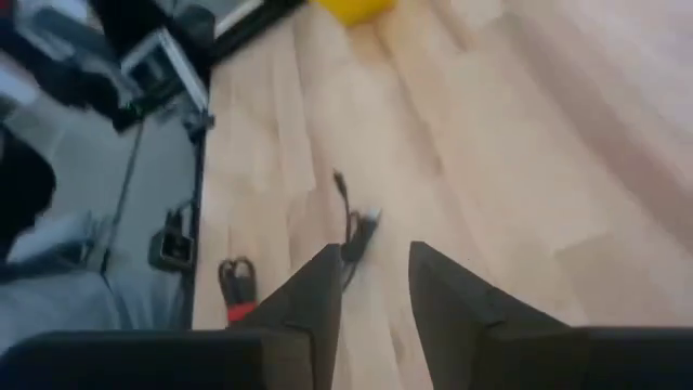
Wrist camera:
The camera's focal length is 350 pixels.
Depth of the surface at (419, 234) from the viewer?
31.7 centimetres.
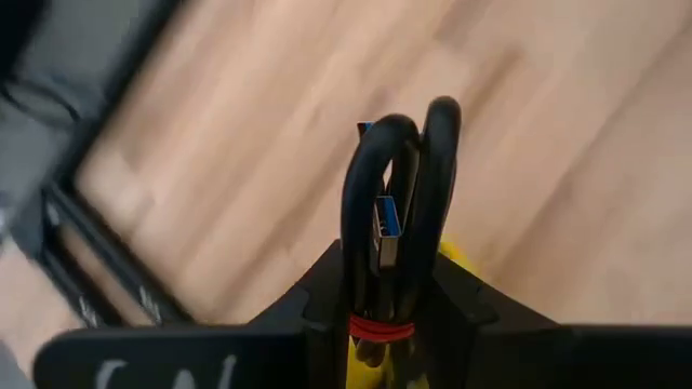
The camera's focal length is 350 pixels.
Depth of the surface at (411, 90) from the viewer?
27.9 centimetres.
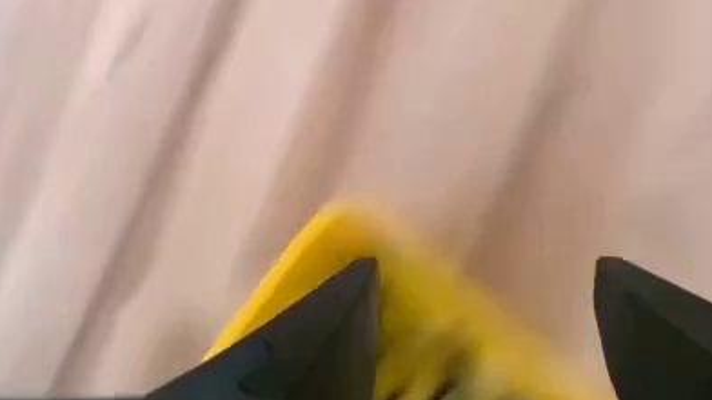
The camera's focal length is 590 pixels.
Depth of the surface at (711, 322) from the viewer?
7.2 centimetres.
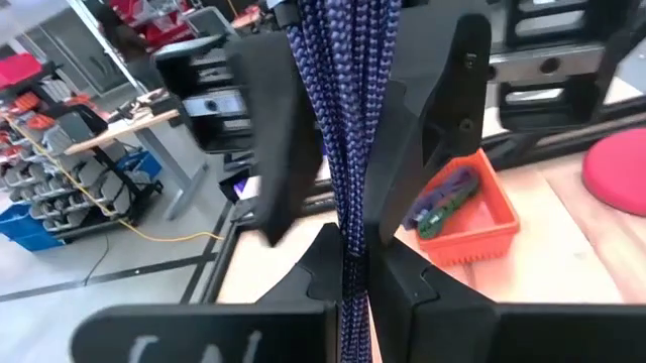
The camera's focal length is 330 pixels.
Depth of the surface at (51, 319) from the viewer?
218.4 centimetres.
